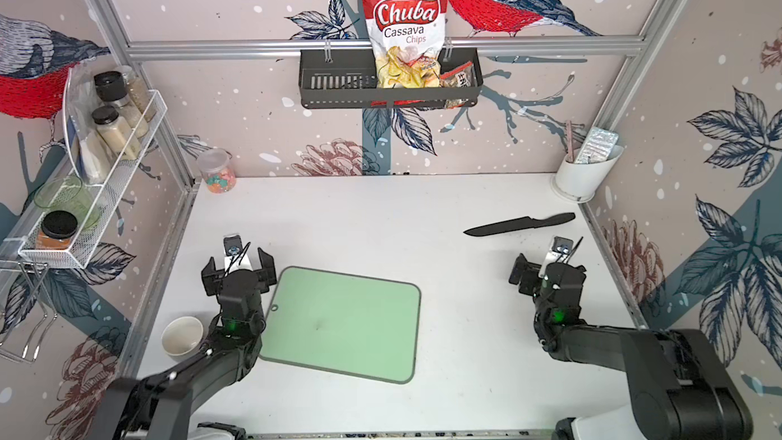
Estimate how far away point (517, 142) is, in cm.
121.1
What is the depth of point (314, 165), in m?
1.253
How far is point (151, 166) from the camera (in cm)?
109.3
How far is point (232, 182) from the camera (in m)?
1.215
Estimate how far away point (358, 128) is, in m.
1.169
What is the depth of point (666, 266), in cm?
91.1
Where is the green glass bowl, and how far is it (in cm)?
(69, 194), 71.4 cm
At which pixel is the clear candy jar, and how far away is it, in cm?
(219, 174), 118.3 cm
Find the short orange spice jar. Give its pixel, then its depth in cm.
(57, 228), 60.0 cm
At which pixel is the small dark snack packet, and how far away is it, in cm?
(462, 77), 86.9 cm
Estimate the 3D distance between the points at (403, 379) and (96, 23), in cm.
99.5
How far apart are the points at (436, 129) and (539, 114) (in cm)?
28.8
